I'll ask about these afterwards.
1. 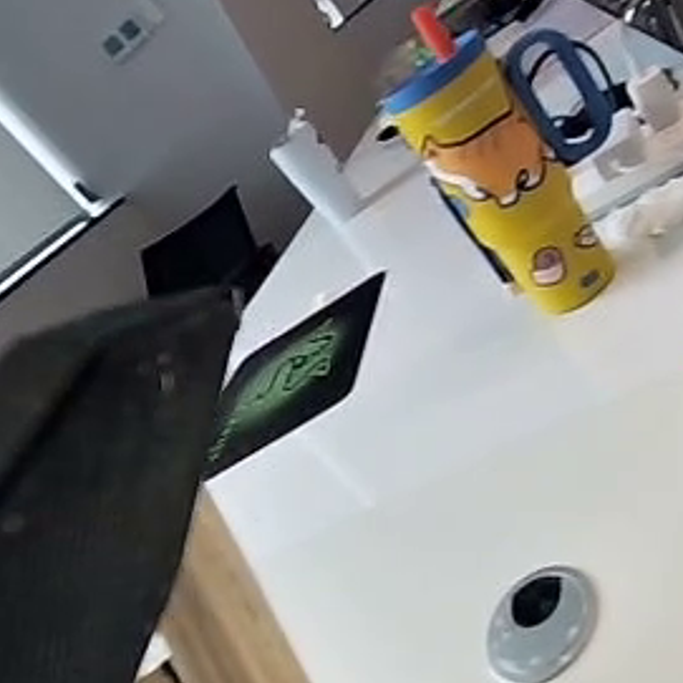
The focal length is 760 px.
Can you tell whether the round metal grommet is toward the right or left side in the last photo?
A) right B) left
A
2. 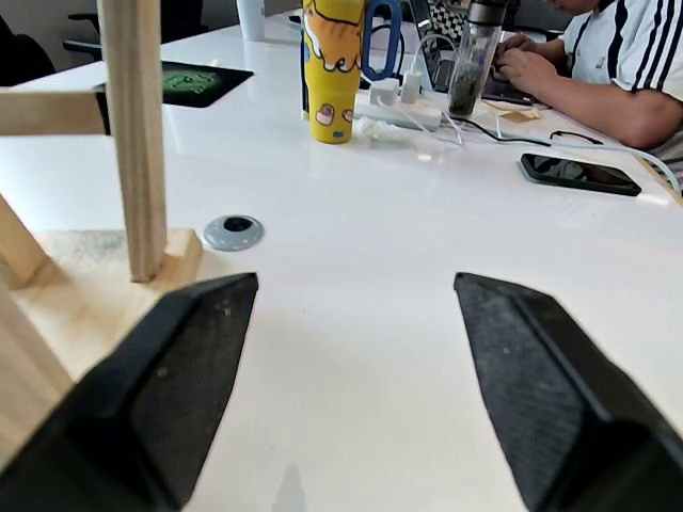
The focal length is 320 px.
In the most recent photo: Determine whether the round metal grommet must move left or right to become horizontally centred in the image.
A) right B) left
A
